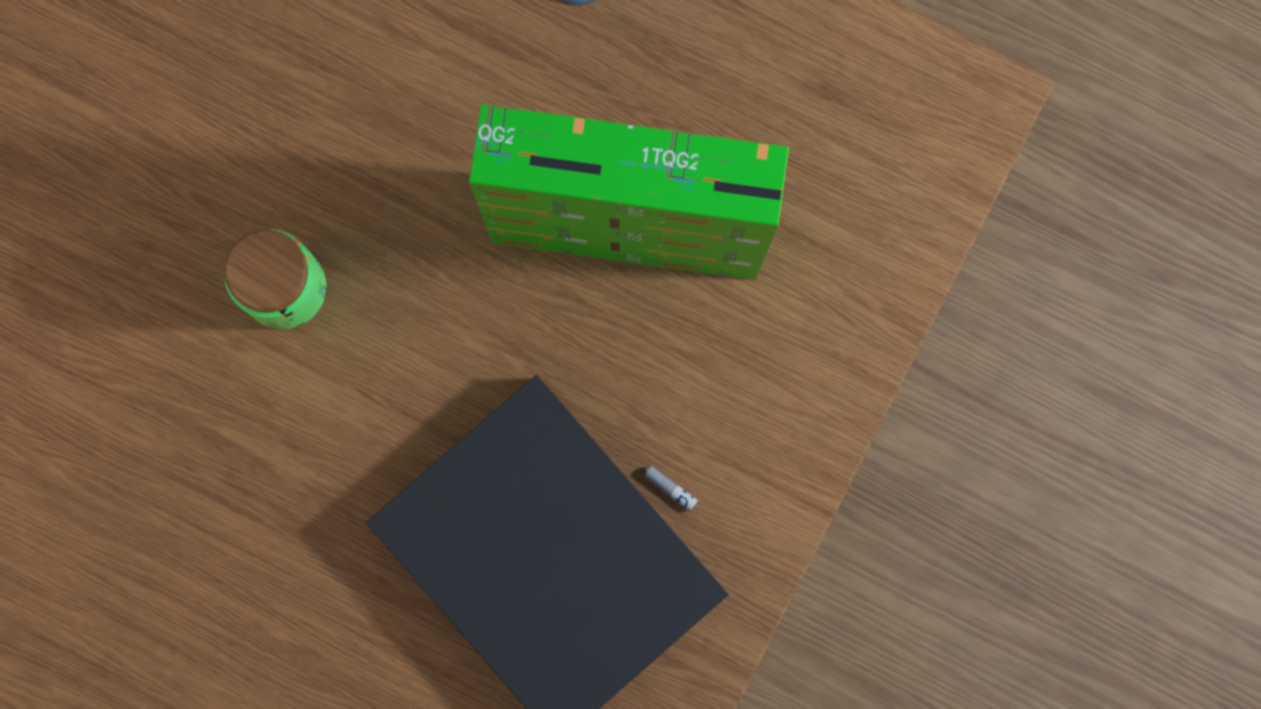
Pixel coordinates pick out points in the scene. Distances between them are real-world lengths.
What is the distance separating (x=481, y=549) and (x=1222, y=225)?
111.3 cm

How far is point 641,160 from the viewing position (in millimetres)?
1708

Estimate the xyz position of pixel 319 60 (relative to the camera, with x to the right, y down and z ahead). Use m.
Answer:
(-0.239, -0.226, 2.016)

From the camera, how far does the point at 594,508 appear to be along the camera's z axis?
194.7 cm

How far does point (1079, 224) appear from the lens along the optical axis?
273.9 cm

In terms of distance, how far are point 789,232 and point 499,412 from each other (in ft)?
0.861

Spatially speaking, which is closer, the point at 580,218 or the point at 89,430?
the point at 580,218

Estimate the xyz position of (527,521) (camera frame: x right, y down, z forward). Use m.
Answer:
(-0.076, 0.124, 1.946)

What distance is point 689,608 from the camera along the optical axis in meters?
1.941

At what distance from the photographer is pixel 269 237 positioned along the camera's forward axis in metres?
1.894

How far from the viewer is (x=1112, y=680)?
2696 millimetres

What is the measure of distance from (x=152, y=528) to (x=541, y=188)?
47.5 cm

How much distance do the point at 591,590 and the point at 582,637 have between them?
0.116ft

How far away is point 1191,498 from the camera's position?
2.713 metres

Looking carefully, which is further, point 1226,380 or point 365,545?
point 1226,380

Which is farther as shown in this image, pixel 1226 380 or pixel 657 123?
pixel 1226 380

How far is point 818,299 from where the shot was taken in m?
2.000
